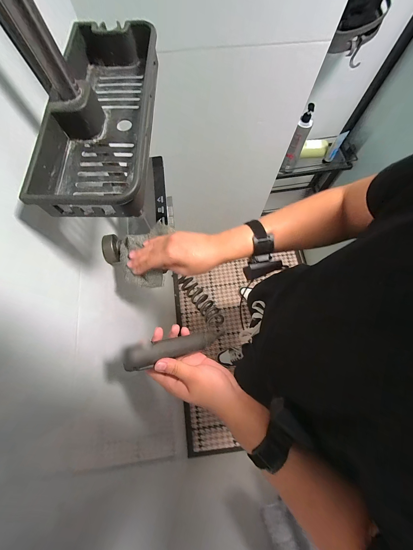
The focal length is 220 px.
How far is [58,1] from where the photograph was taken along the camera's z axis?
0.458 m

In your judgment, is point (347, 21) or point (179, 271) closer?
point (179, 271)

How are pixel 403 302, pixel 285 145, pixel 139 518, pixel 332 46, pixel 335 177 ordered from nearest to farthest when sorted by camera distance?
pixel 403 302 < pixel 332 46 < pixel 139 518 < pixel 285 145 < pixel 335 177

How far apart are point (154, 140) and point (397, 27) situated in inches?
35.85

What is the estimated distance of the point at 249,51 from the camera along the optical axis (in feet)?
1.796

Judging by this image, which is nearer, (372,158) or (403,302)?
(403,302)

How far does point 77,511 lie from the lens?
2.248 ft

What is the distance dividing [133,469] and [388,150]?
192.3 centimetres

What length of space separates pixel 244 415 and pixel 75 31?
57.8 centimetres

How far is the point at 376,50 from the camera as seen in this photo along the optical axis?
0.803 meters

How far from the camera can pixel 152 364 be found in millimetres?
315

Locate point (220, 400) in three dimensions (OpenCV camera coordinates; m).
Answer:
(0.020, 0.182, 0.315)

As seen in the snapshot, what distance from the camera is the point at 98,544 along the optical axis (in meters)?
0.580

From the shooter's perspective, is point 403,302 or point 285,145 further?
point 285,145

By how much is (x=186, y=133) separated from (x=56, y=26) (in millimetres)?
420

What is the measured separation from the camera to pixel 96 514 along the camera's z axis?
0.667 meters

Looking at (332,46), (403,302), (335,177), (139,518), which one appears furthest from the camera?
(335,177)

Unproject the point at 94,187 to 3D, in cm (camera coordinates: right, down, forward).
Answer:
(-13.0, -10.1, 25.2)

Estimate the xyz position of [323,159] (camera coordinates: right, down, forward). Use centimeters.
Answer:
(53.8, -53.1, 100.2)

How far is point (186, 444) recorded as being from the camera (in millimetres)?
1203

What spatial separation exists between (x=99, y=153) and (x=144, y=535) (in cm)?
98.5

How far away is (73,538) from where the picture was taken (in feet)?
1.901

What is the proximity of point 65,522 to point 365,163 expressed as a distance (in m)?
1.699
